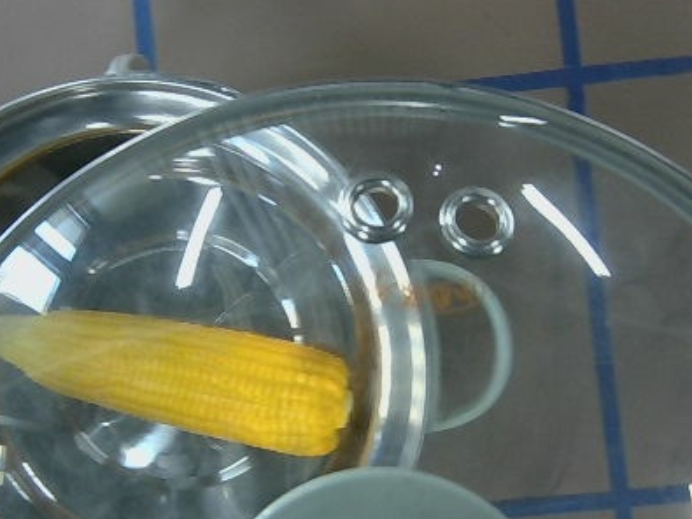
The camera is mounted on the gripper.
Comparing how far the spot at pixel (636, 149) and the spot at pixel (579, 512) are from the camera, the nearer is the spot at pixel (636, 149).
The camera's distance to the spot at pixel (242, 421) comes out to 0.294 meters.
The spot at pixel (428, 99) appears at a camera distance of 0.215 meters.
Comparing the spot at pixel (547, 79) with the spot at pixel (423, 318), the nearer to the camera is the spot at pixel (423, 318).
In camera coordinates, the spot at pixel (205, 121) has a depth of 0.220 meters.
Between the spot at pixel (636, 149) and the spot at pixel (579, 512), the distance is 0.300 meters.
